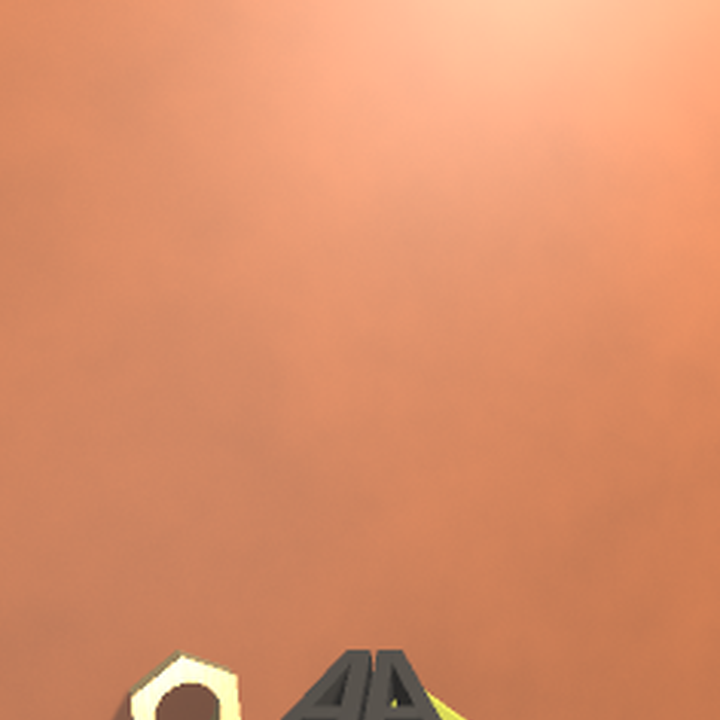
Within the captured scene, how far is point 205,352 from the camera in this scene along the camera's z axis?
25.5cm

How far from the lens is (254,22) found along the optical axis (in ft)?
0.905

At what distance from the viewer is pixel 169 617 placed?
24.0 cm

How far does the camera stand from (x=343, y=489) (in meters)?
0.259

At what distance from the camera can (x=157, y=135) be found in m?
0.261

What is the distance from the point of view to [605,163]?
305 mm
